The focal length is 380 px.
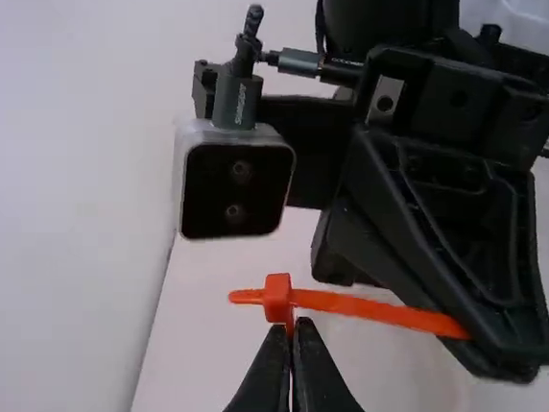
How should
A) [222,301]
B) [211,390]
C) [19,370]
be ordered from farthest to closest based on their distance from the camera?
[222,301], [211,390], [19,370]

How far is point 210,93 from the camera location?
141 mm

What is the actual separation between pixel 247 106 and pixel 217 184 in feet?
0.100

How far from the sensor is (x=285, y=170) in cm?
14.4

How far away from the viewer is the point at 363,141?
0.127 meters

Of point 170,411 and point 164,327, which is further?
point 164,327

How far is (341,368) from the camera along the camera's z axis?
0.410m

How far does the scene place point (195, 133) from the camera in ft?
0.431

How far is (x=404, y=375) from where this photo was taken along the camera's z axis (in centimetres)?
37.3

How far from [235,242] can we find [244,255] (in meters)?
0.054

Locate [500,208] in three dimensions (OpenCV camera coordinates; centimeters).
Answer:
(7.5, 0.1, 12.1)

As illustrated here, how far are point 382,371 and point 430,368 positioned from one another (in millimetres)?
49

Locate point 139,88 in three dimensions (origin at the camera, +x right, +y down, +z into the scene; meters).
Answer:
(-0.296, -0.258, 0.833)

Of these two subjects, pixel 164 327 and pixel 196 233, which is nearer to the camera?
pixel 196 233

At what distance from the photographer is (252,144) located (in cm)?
13.4

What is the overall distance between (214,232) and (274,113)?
52 mm

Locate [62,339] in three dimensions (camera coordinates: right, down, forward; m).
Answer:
(-0.260, 0.164, 0.468)

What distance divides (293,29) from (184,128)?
0.753 metres

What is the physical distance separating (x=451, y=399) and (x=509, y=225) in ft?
0.979

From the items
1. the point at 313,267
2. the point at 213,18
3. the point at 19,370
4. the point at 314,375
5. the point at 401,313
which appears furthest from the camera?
the point at 213,18

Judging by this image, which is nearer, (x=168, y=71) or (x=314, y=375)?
(x=314, y=375)

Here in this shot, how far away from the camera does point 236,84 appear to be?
0.131 m

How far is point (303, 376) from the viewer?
6.6 cm
